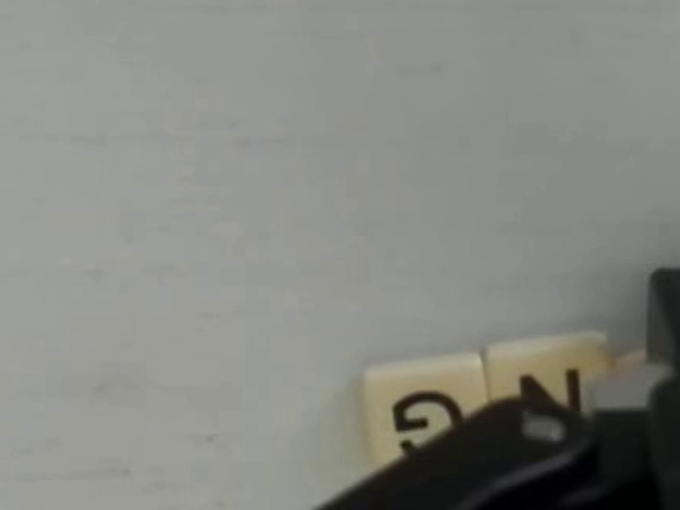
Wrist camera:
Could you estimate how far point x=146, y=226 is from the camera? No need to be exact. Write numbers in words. seventeen centimetres
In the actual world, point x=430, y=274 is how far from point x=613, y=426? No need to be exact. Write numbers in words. five centimetres
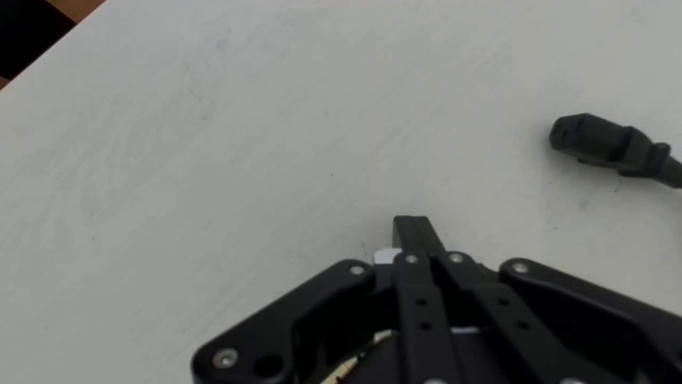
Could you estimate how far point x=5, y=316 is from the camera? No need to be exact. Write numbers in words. seventeen centimetres
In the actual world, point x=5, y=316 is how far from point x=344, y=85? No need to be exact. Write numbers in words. eighteen centimetres
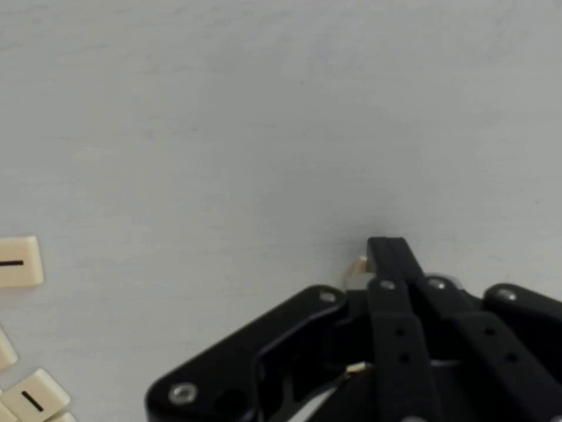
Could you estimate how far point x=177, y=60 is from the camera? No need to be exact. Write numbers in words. fifteen centimetres
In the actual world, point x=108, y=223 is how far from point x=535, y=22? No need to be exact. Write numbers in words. eighteen centimetres
